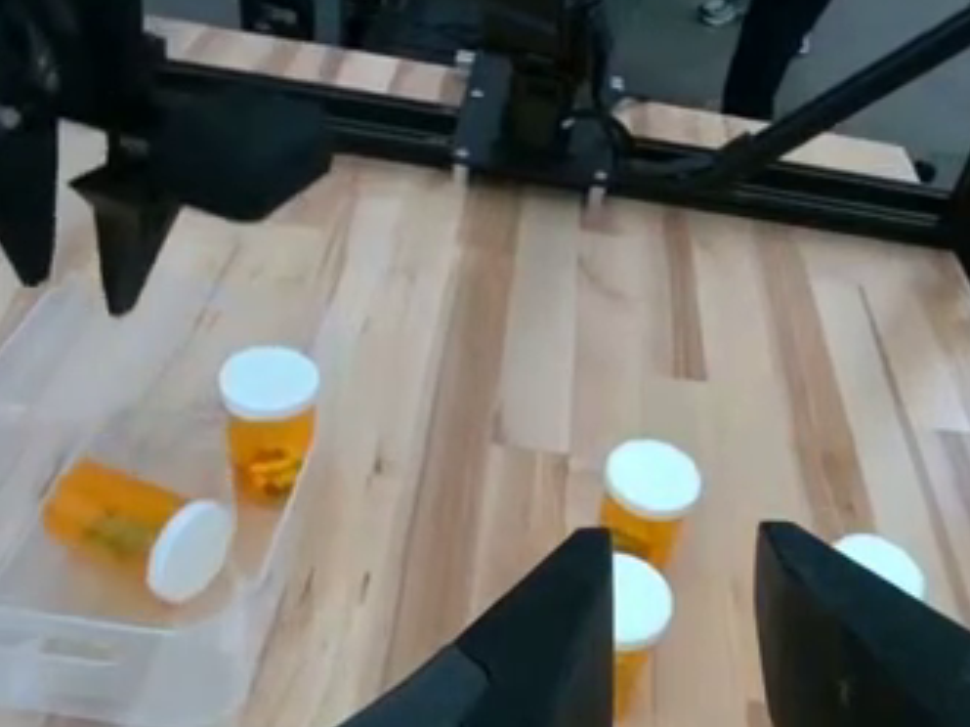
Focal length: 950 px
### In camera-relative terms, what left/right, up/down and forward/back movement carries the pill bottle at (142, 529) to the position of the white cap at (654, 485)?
right 22.5 centimeters, up 1.7 centimeters, forward 2.8 centimeters

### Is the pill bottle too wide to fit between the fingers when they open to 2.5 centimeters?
yes

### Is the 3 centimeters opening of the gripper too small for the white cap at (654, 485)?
yes

